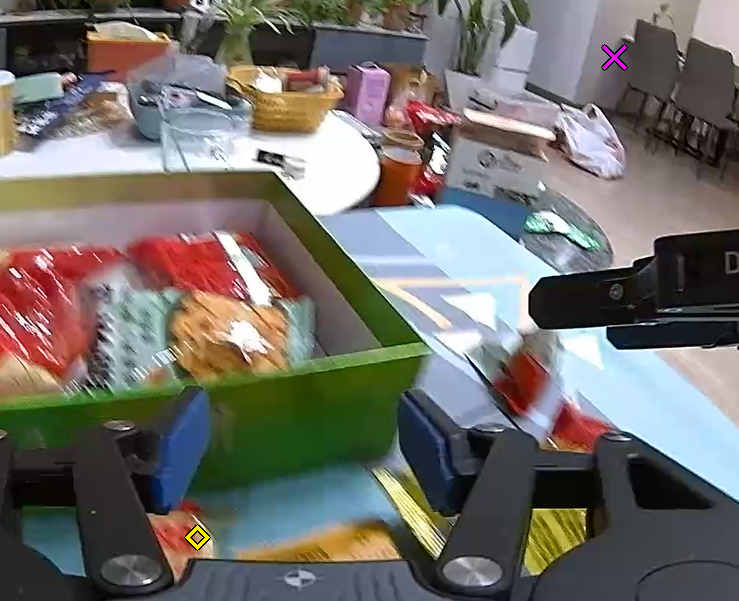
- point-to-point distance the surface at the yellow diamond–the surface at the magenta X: 4.70 m
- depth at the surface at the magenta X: 3.98 m
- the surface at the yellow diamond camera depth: 0.20 m
